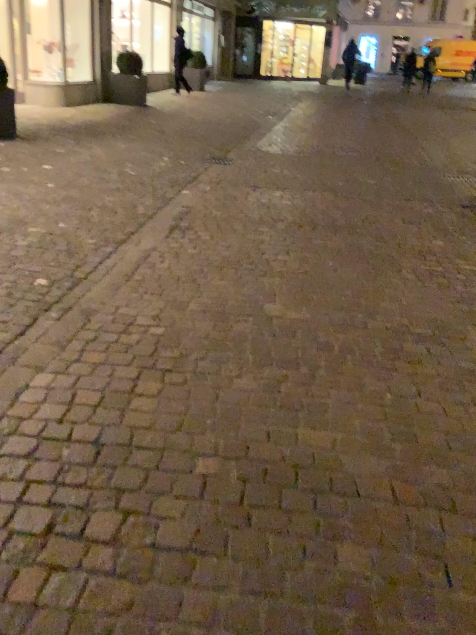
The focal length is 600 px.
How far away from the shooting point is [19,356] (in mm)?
2639

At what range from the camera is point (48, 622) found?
1434 mm

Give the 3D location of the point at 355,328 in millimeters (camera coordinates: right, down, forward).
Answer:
(611, 57, 3103)

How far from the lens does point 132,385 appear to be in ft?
8.07

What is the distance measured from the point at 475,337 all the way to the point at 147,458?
76.4 inches

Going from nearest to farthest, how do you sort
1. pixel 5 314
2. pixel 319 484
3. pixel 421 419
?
pixel 319 484
pixel 421 419
pixel 5 314

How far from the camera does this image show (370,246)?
4481 millimetres

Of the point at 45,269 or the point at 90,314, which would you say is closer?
the point at 90,314

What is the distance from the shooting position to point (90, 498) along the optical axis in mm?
1834

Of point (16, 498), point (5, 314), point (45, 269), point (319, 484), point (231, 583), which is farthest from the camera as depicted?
point (45, 269)

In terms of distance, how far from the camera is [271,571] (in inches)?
63.3

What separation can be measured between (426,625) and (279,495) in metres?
0.55

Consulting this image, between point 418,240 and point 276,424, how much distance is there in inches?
118

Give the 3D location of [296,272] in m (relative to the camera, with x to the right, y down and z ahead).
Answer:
(0.38, -0.29, 3.83)

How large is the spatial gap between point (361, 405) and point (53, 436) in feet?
3.90

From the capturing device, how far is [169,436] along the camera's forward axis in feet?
7.04

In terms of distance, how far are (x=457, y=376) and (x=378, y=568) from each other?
1.30 metres

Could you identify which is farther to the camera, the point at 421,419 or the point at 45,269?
the point at 45,269

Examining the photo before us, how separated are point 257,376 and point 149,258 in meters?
1.67

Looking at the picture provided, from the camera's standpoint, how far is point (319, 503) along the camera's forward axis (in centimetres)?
186

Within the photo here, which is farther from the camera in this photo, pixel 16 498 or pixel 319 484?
pixel 319 484

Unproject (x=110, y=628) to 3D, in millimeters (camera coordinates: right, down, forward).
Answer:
(-301, 732, 1425)

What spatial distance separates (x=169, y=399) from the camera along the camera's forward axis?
2.37m
